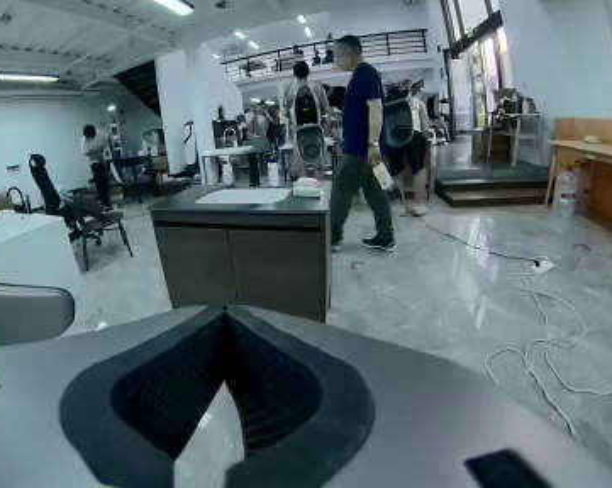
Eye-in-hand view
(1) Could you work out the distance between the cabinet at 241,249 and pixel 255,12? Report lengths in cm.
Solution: 367.7 cm
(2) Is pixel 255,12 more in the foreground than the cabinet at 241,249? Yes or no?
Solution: no
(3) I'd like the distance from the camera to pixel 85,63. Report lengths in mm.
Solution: 2668 mm
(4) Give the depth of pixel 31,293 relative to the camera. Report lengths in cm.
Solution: 8.0 cm
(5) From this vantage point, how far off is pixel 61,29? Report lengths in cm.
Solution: 157.8 cm
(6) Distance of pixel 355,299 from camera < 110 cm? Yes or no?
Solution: no
